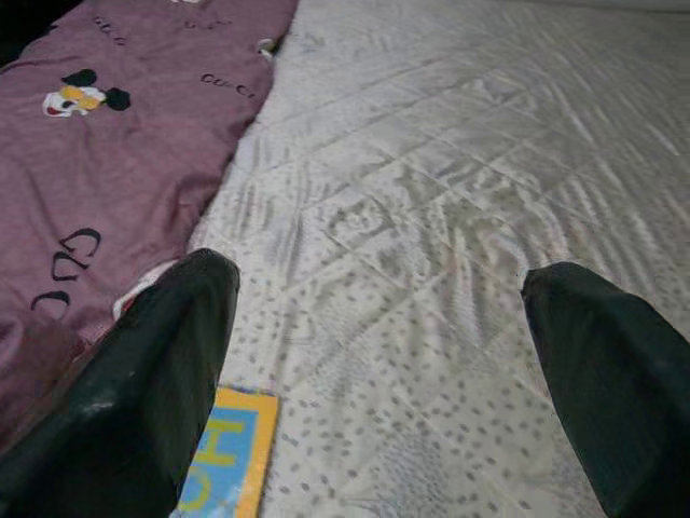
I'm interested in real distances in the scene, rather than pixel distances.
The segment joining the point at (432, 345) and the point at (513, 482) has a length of 13.5cm.
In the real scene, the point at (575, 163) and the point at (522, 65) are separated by 33.8cm, point to point.
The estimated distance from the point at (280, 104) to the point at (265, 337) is 44.8cm.
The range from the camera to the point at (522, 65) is 90.5cm.
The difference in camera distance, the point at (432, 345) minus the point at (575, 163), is -23.8cm.
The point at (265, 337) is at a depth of 43.4cm.
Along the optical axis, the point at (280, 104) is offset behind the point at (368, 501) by 38.9cm.
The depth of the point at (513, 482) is 35.9cm.
